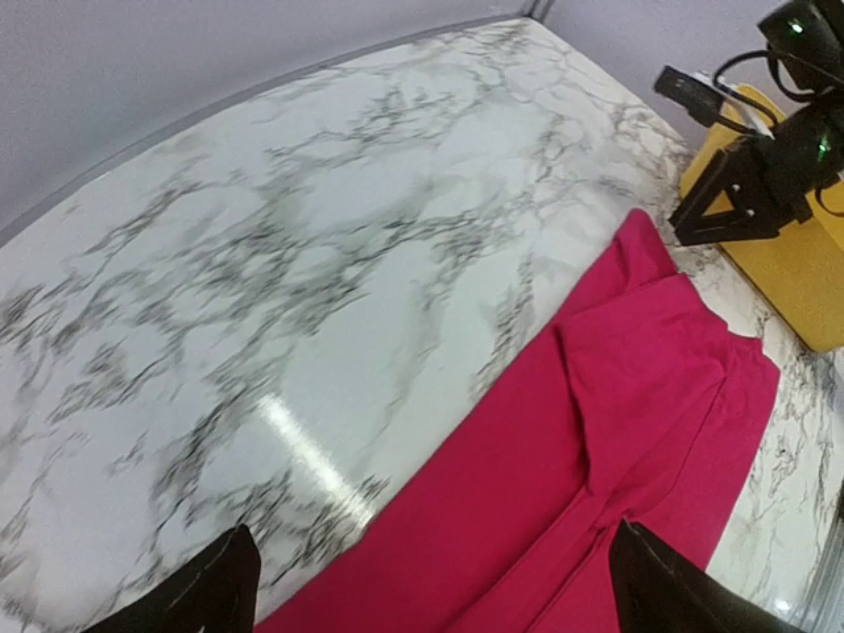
What is the depth gap between the gripper fingertips and the magenta cloth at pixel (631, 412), along the approach direction only?

approximately 7.0in

Where does the magenta cloth sit, left or right, with respect to the gripper?

right

